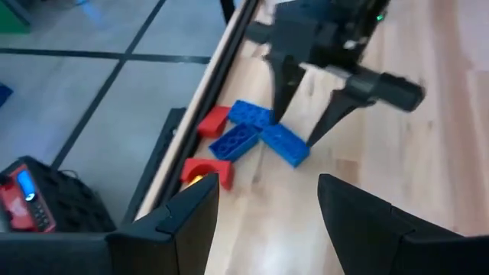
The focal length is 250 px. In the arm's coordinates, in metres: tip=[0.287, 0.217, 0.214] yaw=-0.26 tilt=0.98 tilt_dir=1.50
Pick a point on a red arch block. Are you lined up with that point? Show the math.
Red arch block: at (197, 166)
Where the gripper would land if it went straight down: (305, 258)
Gap right in the image ≈ -0.120 m
Gap up in the image ≈ 0.107 m
Image right, in the arm's axes = (cos(yaw), sin(yaw)) = (cos(-0.26), sin(-0.26)) = (0.966, -0.257)
Image up, in the arm's axes = (-sin(yaw), cos(yaw)) = (0.257, 0.966)
Move = gap right · image right + gap up · image up = -0.120 · (0.966, -0.257) + 0.107 · (0.257, 0.966) = (-0.088, 0.134) m
Target = tip + move = (0.287, 0.217) + (-0.088, 0.134) = (0.199, 0.351) m
Length of the move = √((-0.088)² + 0.134²) = 0.160 m
Lined up (within 0.02 m)? 0.160 ≥ 0.02, so no
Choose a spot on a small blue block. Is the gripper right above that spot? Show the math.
Small blue block: at (237, 141)
Where the gripper would land if it went straight down: (305, 258)
Gap right in the image ≈ -0.070 m
Gap up in the image ≈ 0.144 m
Image right, in the arm's axes = (cos(yaw), sin(yaw)) = (cos(-0.26), sin(-0.26)) = (0.966, -0.257)
Image up, in the arm's axes = (-sin(yaw), cos(yaw)) = (0.257, 0.966)
Move = gap right · image right + gap up · image up = -0.070 · (0.966, -0.257) + 0.144 · (0.257, 0.966) = (-0.031, 0.157) m
Target = tip + move = (0.287, 0.217) + (-0.031, 0.157) = (0.256, 0.374) m
Length of the move = √((-0.031)² + 0.157²) = 0.160 m
Lined up (within 0.02 m)? 0.160 ≥ 0.02, so no
